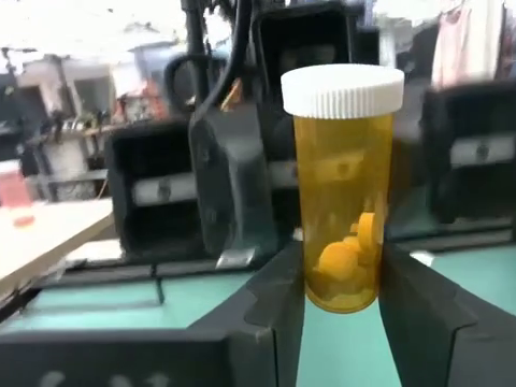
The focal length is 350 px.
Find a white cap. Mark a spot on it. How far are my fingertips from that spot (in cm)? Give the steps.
Where the fingertips would meet: at (341, 257), depth ≈ 11.0 cm
White cap: at (331, 91), depth ≈ 7.1 cm
Ahead = object depth − fingertip depth = 7.1 − 11.0 = -3.9 cm
Right of the fingertips ≈ -0.6 cm
Down from the fingertips ≈ -4.0 cm
Straight-line distance = √(ahead² + right² + down²) = √((-3.9)² + (-0.6)² + (-4.0)²) = 5.6 cm
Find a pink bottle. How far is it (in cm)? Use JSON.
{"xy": [3, 172], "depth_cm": 34.8}
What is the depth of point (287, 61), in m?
0.166
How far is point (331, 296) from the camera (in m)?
0.094
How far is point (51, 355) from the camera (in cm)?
3.6
